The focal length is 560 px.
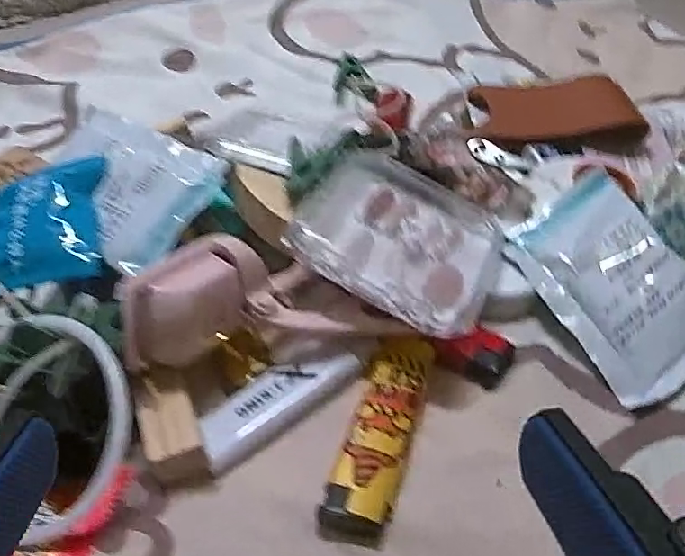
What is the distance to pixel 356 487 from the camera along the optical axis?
0.157 metres

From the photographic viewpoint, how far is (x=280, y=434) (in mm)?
183

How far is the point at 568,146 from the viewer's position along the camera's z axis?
0.903 feet

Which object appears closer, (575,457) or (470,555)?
(575,457)

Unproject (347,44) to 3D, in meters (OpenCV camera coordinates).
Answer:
(0.006, -0.179, 0.400)

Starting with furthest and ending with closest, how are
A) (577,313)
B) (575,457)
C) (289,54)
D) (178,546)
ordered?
(289,54)
(577,313)
(178,546)
(575,457)

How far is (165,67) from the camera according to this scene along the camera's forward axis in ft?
1.224

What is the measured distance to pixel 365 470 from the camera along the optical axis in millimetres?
162

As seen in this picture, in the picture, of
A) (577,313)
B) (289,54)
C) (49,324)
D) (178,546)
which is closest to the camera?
(178,546)

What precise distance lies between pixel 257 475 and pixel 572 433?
10.8cm

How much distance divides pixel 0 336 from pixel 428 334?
5.92 inches

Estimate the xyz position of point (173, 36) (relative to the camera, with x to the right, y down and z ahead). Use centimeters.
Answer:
(-12.7, -18.6, 38.2)

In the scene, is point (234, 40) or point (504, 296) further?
point (234, 40)

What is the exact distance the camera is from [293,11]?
40.6cm

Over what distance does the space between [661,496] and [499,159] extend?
0.174 m

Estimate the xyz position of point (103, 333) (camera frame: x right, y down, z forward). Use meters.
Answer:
(-0.080, 0.019, 0.175)

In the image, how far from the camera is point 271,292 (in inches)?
7.62

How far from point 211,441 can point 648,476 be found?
0.153m

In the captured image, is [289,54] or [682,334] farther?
[289,54]

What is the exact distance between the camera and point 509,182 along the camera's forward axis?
260 mm

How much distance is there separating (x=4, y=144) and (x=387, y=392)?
30.6cm

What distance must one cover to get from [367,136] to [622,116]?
0.144m

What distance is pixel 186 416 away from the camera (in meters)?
0.169
